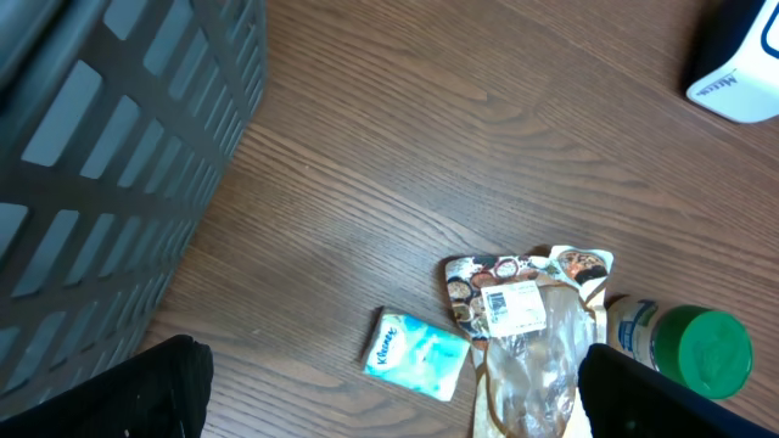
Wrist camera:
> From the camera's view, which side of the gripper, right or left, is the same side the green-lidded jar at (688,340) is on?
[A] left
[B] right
[B] right
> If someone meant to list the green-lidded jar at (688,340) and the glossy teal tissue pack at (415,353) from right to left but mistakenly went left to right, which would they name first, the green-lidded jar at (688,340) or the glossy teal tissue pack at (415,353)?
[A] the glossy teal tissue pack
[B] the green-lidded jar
[A] the glossy teal tissue pack
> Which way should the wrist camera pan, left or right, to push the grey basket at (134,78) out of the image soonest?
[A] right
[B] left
[A] right
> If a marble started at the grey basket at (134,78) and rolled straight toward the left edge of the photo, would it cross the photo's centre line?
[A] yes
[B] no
[B] no
